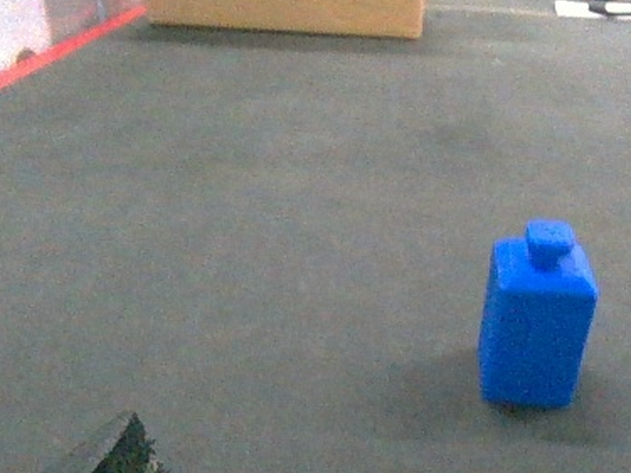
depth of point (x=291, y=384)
approx. 0.358 m

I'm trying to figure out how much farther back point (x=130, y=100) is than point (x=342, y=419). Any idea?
approx. 0.489 m

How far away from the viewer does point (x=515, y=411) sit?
approx. 0.332 m

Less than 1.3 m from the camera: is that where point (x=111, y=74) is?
yes

